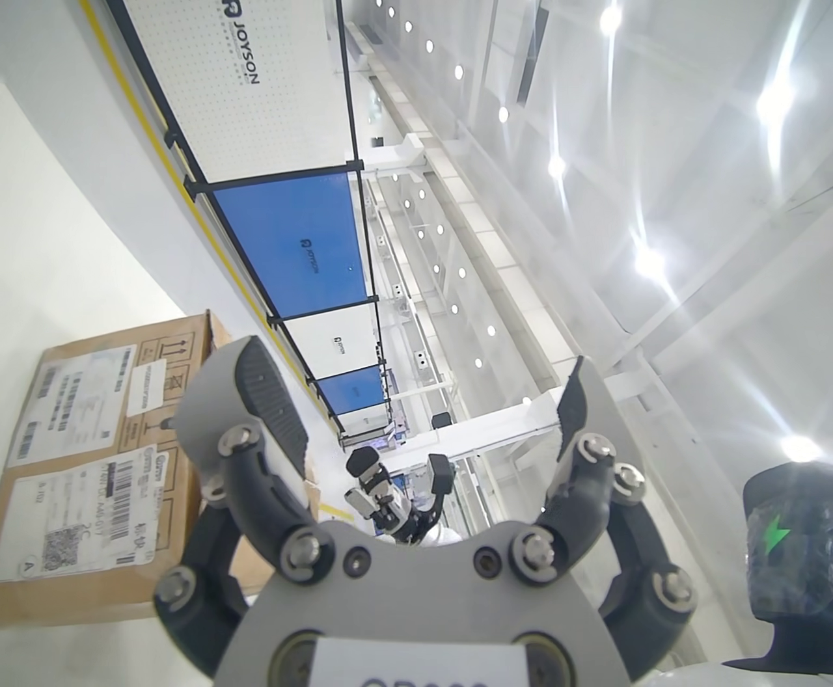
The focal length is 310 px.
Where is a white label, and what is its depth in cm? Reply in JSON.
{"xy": [146, 394], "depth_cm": 25.0}
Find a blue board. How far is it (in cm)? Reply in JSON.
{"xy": [296, 228], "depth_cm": 248.1}
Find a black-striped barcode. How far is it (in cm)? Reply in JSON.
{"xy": [122, 487], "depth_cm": 20.9}
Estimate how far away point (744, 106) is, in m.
2.528
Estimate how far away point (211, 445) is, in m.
0.075
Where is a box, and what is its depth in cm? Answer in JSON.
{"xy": [88, 483], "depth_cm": 20.9}
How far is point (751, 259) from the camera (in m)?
3.074
